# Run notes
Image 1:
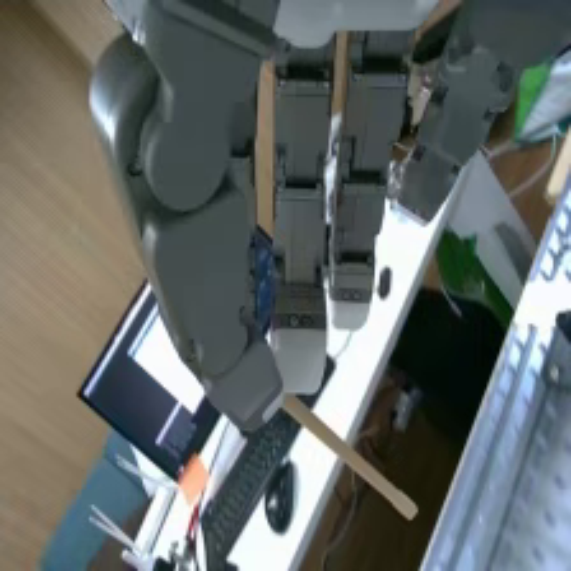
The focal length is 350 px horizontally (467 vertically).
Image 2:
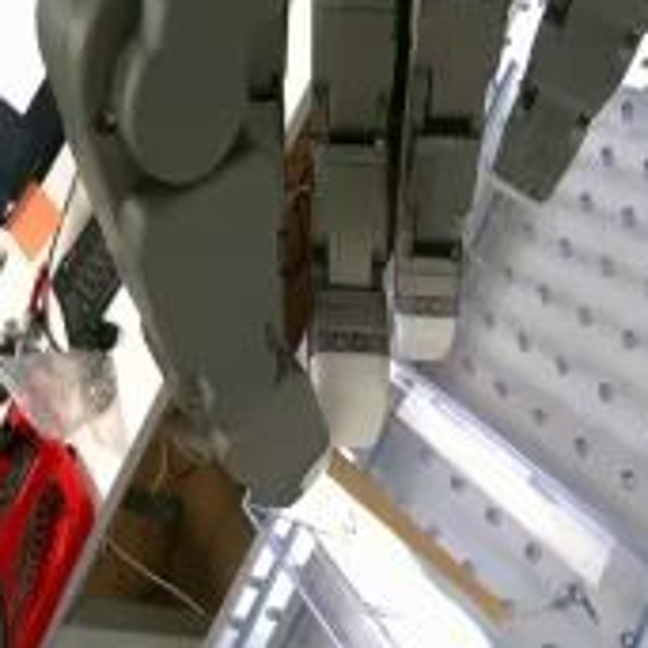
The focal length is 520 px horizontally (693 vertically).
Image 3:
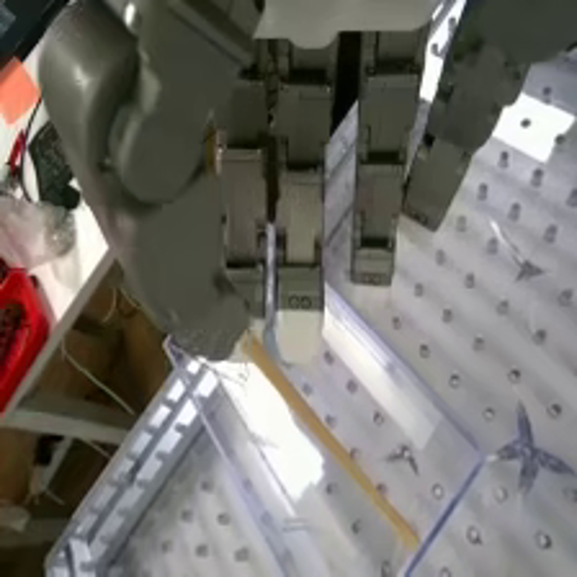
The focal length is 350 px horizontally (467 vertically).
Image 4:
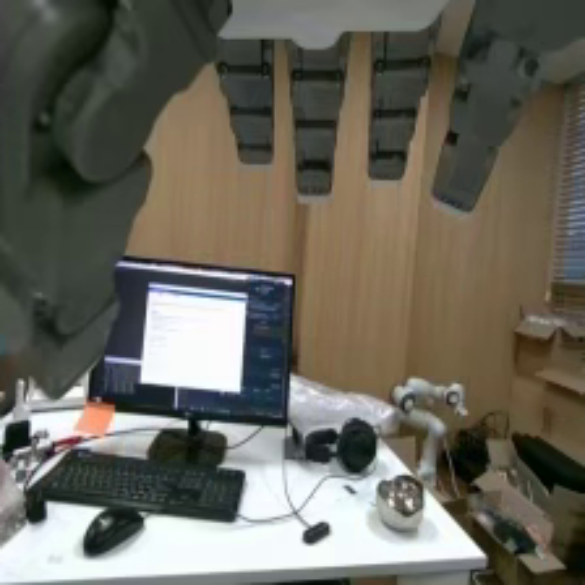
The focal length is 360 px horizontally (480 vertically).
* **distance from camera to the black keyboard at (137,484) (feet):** 3
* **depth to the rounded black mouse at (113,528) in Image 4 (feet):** 2
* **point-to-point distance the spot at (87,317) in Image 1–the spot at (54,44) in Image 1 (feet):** 4
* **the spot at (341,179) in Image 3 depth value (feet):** 1
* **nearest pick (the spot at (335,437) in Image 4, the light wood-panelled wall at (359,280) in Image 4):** spot at (335,437) in Image 4
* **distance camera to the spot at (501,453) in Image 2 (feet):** 1
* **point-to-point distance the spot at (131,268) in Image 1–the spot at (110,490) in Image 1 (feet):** 4
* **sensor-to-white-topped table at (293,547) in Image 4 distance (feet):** 2
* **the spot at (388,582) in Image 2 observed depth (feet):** 1
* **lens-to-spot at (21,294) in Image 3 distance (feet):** 2
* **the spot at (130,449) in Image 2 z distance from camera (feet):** 2
